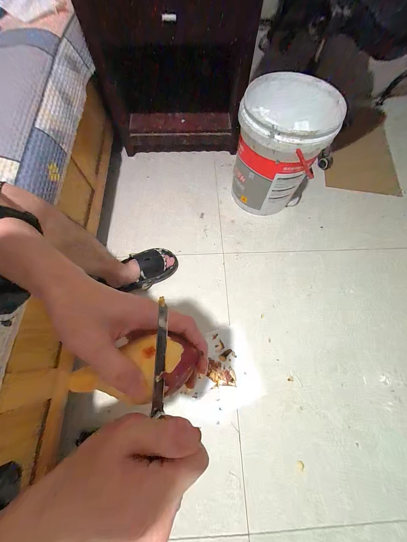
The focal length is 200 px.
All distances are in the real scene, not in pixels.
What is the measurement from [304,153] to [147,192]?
744mm

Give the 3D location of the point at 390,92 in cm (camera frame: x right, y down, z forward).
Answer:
(108.7, -104.0, 117.1)

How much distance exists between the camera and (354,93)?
1072mm

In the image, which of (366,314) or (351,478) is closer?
(351,478)

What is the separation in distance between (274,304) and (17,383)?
0.736 m

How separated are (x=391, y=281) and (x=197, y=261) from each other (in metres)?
0.779

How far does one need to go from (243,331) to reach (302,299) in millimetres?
266

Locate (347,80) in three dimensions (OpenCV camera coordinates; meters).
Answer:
(0.652, -0.868, 0.916)

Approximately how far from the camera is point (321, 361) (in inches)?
26.36

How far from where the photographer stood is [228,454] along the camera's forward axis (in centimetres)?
58.4

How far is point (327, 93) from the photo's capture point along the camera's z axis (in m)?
0.647

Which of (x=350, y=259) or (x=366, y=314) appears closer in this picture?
(x=366, y=314)

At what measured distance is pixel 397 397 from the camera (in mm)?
643

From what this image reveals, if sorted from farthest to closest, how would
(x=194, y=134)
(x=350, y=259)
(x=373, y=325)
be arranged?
(x=194, y=134) > (x=350, y=259) > (x=373, y=325)

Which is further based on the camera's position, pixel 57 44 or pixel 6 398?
pixel 57 44

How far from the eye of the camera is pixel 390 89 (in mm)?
1162

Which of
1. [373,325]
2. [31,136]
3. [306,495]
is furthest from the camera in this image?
[373,325]

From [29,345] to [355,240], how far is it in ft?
3.794

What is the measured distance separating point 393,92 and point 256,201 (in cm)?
120.0

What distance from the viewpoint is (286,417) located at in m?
0.624

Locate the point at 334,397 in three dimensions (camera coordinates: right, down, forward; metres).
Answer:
(0.414, 0.400, 0.639)

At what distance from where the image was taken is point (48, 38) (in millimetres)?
610

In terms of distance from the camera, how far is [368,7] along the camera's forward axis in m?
0.624
